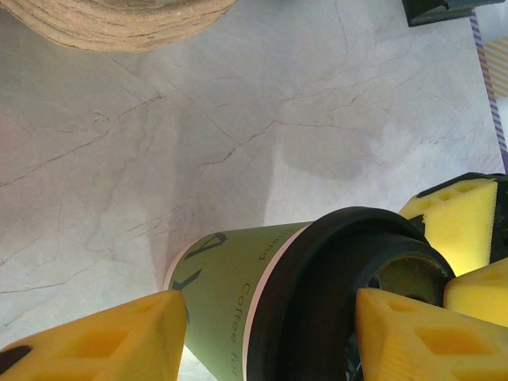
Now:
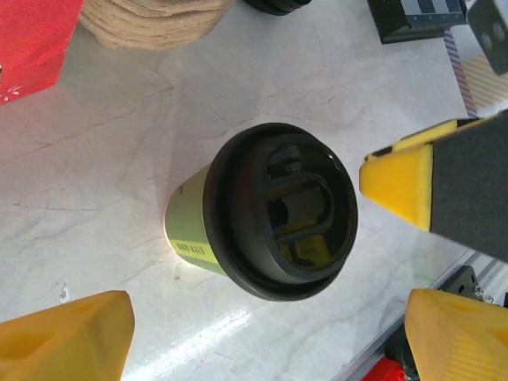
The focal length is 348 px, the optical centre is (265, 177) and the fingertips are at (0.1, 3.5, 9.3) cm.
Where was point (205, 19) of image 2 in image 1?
[212, 8]
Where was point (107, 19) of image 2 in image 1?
[53, 11]
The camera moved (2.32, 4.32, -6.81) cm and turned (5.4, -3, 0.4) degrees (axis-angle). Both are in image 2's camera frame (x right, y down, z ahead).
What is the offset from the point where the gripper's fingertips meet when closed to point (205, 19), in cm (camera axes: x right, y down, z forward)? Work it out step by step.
In image 1: (212, 8)
Lens distortion: small
Without the rotation = (212, 8) rotated by (-5.4, 3, -0.4) degrees = (231, 48)
Disparity in y = 48 - 19 = 29 px
Pixels from centre = 48 - 177 = -129 px
Depth = (focal length × move down - pixels from centre × move ahead) / disparity = (348 × 4.32 - (-129) × (-6.81)) / 29 = (1503.36 - 878.49) / 29 = 624.87 / 29 = 21.5 cm
Right of the camera = (x - centre x) × depth / focal length = (205 - 265) × 21.5 / 348 = -3.7 cm
Down from the camera = (y - centre y) × depth / focal length = (19 - 177) × 21.5 / 348 = -9.8 cm
Offset = (right, down, depth) - fingertips = (-3.7, -9.8, 21.5) - (0.1, 3.5, 9.3) = (-3.8, -13.3, 12.2) cm
Between the fingers? no
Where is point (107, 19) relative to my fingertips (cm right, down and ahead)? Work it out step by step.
In image 1: (53, 11)
Lens distortion: small
Without the rotation = (53, 11) rotated by (-5.4, 3, -0.4) degrees = (84, 55)
Disparity in y = 55 - 19 = 36 px
Pixels from centre = 55 - 177 = -122 px
Depth = (focal length × move down - pixels from centre × move ahead) / disparity = (348 × 4.32 - (-122) × (-6.81)) / 36 = (1503.36 - 830.82) / 36 = 672.54 / 36 = 18.7 cm
Right of the camera ≈ -8.6 cm
Down from the camera ≈ -8.5 cm
Offset = (right, down, depth) - fingertips = (-8.6, -8.5, 18.7) - (0.1, 3.5, 9.3) = (-8.7, -12.0, 9.4) cm
Between the fingers? no
